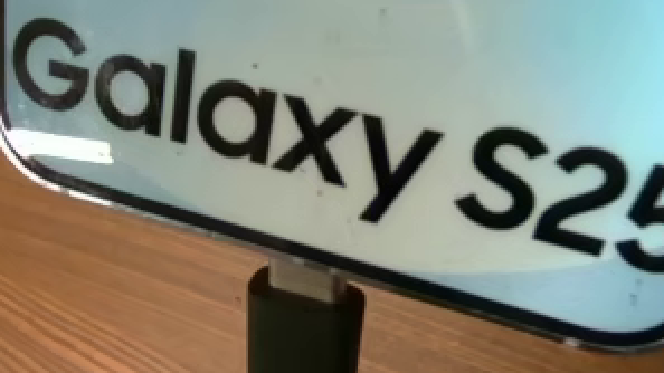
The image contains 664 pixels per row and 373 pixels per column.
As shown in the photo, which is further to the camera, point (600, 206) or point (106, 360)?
point (106, 360)

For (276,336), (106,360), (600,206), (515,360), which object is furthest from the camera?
(106,360)

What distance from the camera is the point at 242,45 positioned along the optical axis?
6.4 centimetres

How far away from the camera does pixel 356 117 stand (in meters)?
0.063

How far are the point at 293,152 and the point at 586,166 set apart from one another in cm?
2.5

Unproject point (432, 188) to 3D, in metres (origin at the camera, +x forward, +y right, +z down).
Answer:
(0.063, 0.009, 0.000)

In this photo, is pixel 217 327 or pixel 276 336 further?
pixel 217 327

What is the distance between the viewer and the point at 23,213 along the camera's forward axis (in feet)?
1.397

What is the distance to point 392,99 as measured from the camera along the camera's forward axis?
0.062 metres

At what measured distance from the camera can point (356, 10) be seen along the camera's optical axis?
2.39 inches

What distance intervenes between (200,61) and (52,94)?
17 mm

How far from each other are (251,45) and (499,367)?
24.1cm

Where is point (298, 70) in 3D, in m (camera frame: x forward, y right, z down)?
(0.063, -0.003, -0.010)

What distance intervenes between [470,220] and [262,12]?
2.5 cm

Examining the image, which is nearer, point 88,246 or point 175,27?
point 175,27

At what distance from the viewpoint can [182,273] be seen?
14.21 inches

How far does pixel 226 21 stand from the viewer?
2.52 inches

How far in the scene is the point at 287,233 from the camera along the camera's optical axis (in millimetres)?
68

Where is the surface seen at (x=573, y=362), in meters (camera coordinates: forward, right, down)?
(0.266, 0.088, 0.065)

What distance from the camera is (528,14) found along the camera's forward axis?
0.188ft

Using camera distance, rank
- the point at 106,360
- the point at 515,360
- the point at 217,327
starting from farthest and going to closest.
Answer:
1. the point at 106,360
2. the point at 217,327
3. the point at 515,360

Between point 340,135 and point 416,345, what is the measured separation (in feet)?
0.803
